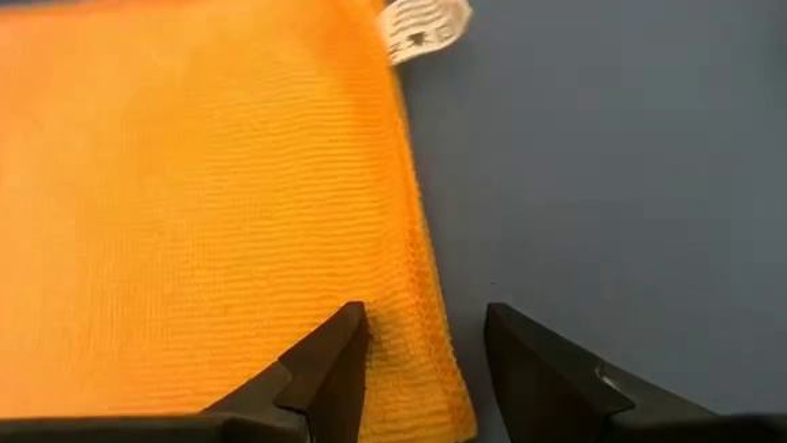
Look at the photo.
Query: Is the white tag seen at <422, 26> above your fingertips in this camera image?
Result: Yes.
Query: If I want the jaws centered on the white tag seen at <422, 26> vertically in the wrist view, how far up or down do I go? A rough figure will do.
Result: Move 7 centimetres up.
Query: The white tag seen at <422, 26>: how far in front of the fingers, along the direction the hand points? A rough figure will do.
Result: The white tag seen at <422, 26>: 5 centimetres.
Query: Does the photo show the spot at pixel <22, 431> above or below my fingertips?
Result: In the photo, the spot at pixel <22, 431> is below the fingertips.
